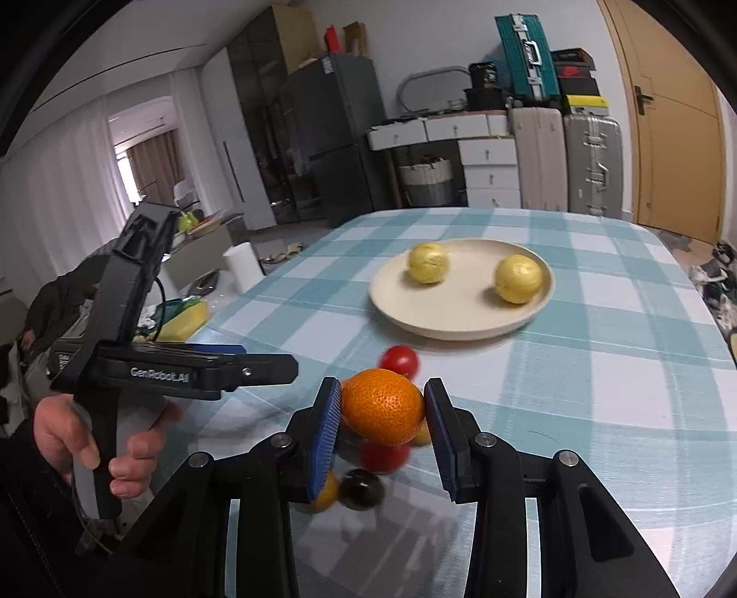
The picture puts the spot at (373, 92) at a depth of 176.6 centimetres.
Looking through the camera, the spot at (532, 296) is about 26.9 centimetres away.
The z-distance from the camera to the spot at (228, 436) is 22.0 centimetres.
